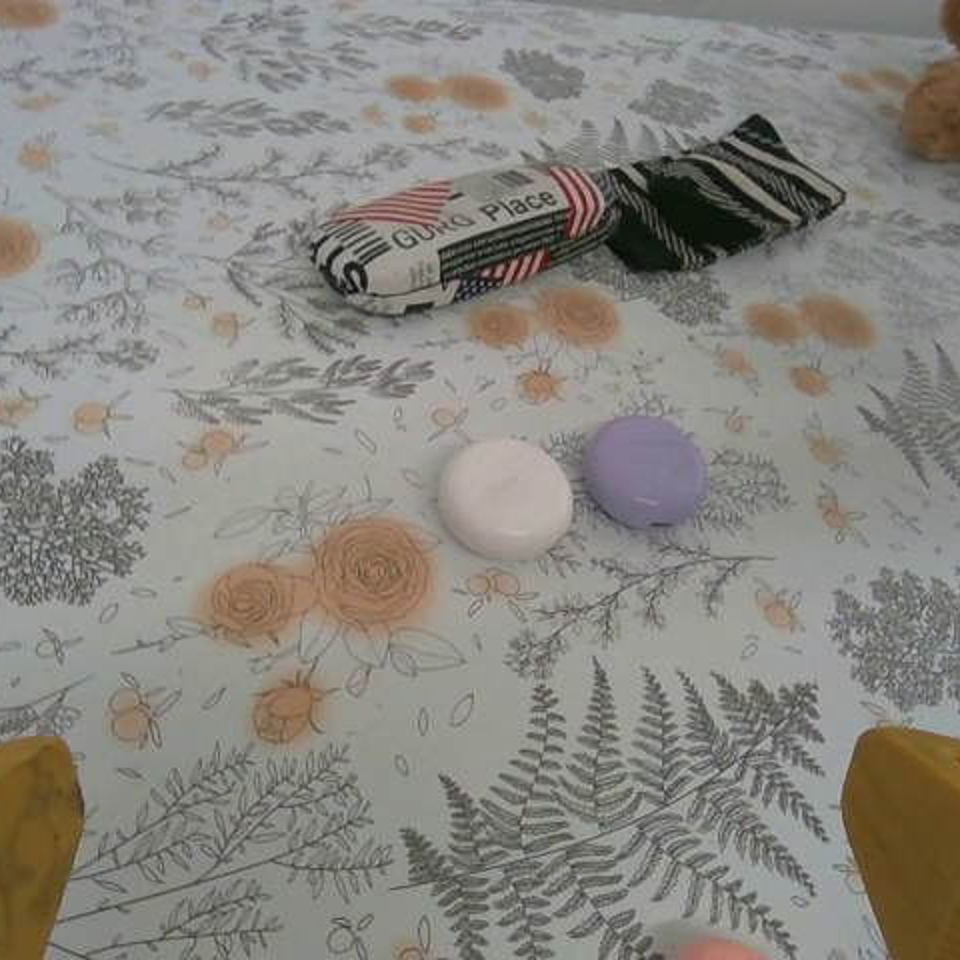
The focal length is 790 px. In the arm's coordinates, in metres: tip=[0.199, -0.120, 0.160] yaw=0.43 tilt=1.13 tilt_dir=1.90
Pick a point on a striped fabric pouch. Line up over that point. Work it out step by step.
Striped fabric pouch: pixel (435, 245)
Going straight down, the gripper lands at: (346, 958)
Gap right in the picture: about 0.013 m
Gap up in the picture: about 0.256 m
Picture right, in the arm's axes = (cos(yaw), sin(yaw)) = (cos(0.43), sin(0.43)) = (0.909, 0.417)
Picture up, in the arm's axes = (-sin(yaw), cos(yaw)) = (-0.417, 0.909)
Move = gap right * picture right + gap up * picture up = 0.013 * (0.909, 0.417) + 0.256 * (-0.417, 0.909) = (-0.095, 0.238) m
Goal = tip + move = (0.199, -0.120) + (-0.095, 0.238) = (0.104, 0.118) m
Distance to move = sqrt((-0.095)^2 + 0.238^2) = 0.256 m
Lined up before moving (within 0.02 m)? 0.256 >= 0.02, so no
